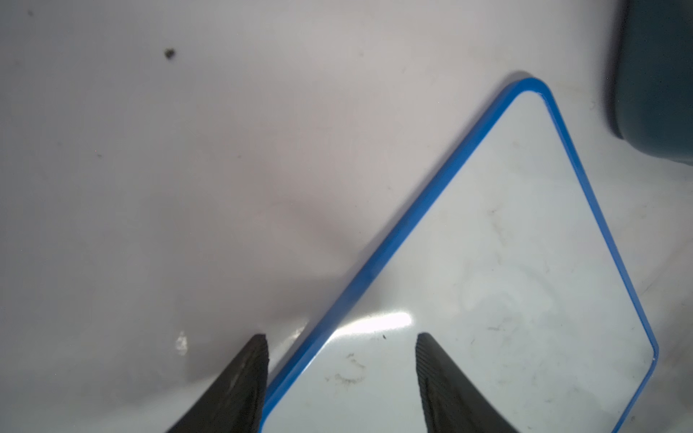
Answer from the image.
the point at (598, 412) observed depth - 20.5 cm
greater camera distance (the point at (511, 264), the point at (606, 201)) - the point at (606, 201)
camera-to-point at (477, 355) distance - 13.9 cm
range delta the point at (507, 186) minus the point at (360, 127) - 3.1 cm
the point at (288, 204) distance to camera - 9.0 cm
